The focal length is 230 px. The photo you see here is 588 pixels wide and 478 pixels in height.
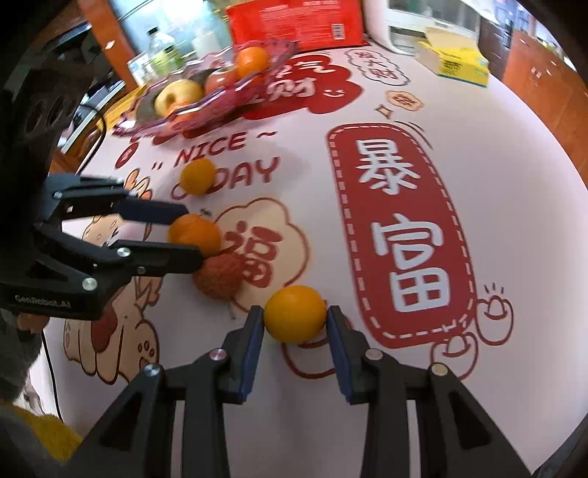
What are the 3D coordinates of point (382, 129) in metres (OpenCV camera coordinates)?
(0.090, -0.127, 0.192)

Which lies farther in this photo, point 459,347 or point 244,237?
point 244,237

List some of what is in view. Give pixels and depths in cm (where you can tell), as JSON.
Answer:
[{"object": "lychee", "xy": [218, 277], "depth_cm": 13.1}, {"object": "small orange", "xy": [294, 313], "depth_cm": 10.6}, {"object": "white appliance", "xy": [411, 22]}]

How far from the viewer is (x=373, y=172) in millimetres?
171

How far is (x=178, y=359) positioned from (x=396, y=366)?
0.143 metres

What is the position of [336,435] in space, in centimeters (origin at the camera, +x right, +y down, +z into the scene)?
(2.5, 11.0, 10.1)

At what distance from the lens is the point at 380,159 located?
175mm

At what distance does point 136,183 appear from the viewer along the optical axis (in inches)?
9.00

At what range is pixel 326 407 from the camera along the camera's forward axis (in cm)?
11.0

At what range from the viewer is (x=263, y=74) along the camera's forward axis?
0.165 m

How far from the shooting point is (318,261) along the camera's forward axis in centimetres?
14.8

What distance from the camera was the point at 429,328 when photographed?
0.384 feet

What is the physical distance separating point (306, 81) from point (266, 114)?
0.105 metres

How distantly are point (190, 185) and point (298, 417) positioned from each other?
194 mm

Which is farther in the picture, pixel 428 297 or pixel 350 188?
pixel 350 188

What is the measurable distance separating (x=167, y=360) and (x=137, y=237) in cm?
12.8

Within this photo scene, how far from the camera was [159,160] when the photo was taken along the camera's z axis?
23.7 cm
